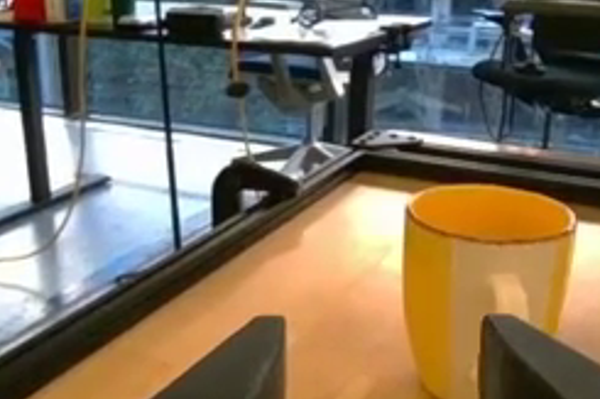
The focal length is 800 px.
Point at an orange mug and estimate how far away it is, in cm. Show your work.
Position in the image: (486, 290)
Opposite edges: (402, 292), (563, 302)
Apparent size = sqrt((563 - 402)**2 + (302 - 292)**2) = 161 px
True size ~ 8.0 cm
Distance = focal length * true size / apparent size = 800 * 8.0 / 161 = 39.8 cm
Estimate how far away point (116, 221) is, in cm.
305.7
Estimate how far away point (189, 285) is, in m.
0.561
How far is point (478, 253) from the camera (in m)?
0.375
